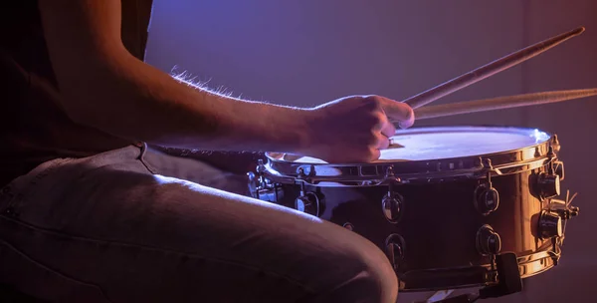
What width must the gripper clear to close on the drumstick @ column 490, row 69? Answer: 14 mm.
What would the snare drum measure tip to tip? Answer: 381 mm.
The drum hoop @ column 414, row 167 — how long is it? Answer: 338 mm.
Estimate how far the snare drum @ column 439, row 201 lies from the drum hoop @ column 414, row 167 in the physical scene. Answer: 49 mm.
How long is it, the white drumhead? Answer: 372 mm.
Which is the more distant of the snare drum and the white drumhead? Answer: The white drumhead.
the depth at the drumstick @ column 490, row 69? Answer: 1221 mm.
